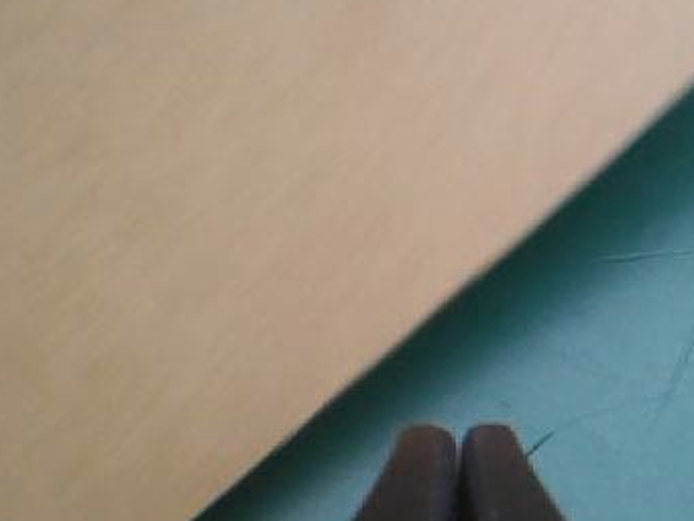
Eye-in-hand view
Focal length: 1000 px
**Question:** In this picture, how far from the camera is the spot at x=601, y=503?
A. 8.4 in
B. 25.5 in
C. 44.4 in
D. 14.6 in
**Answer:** A

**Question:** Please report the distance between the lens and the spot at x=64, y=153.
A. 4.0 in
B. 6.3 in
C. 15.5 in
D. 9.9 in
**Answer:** D

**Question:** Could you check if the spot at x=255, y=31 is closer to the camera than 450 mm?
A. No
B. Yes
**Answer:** B

